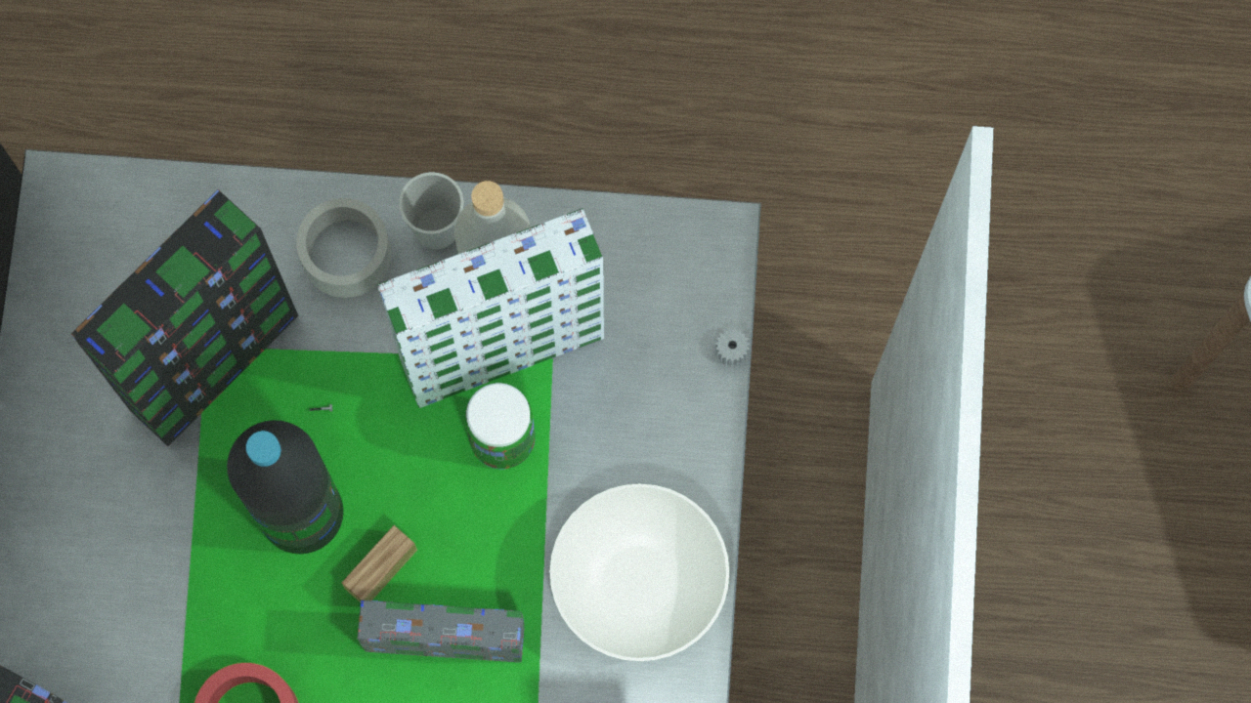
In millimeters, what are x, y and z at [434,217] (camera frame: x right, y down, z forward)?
(-204, -144, 2791)

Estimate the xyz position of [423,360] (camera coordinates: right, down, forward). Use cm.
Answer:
(-19.9, 0.9, 257.3)

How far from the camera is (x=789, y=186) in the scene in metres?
3.625

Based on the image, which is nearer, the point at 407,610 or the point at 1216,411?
the point at 407,610

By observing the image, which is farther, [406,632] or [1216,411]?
[1216,411]

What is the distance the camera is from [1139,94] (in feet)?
12.016

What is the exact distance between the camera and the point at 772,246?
3603mm

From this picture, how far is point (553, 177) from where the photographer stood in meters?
3.627

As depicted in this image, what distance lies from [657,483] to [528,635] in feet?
0.681

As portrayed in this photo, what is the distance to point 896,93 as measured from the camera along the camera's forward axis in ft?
12.012

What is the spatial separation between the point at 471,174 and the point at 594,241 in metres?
1.174

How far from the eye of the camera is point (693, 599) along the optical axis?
2.678 metres

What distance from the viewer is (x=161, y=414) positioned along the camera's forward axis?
2633mm

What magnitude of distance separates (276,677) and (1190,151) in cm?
164.6

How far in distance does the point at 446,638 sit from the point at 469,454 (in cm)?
22.5

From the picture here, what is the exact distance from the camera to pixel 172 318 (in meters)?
2.450

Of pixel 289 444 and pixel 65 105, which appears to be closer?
pixel 289 444
